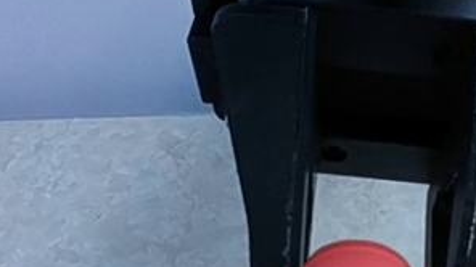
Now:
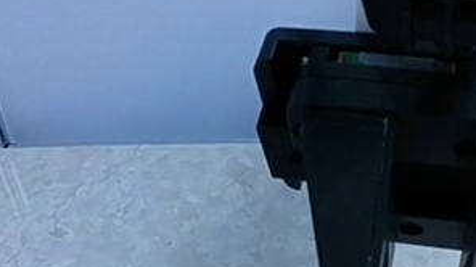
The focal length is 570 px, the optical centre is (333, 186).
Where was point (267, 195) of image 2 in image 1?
[199, 166]
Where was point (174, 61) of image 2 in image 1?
[107, 34]
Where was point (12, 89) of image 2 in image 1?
out of view
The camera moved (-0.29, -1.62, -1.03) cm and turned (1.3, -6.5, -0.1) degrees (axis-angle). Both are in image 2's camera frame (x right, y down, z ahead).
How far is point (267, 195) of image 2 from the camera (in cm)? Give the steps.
In image 1: (199, 166)
Lens distortion: small
Corrected for the turn = (199, 166) rotated by (-1.3, 6.5, 0.1) degrees = (266, 179)
Disparity in y = 179 - 195 = -16 px
Pixels from centre = 179 - 186 = -7 px
Depth = (focal length × move down - pixels from centre × move ahead) / disparity = (570 × (-1.62) - (-7) × (-1.03)) / (-16) = (-923.4 - 7.21) / (-16) = -930.61 / (-16) = 58.2 cm
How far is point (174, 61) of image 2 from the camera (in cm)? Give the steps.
In image 1: (107, 34)
Lens distortion: too large to triangulate
Estimated depth ≈ 70.2 cm
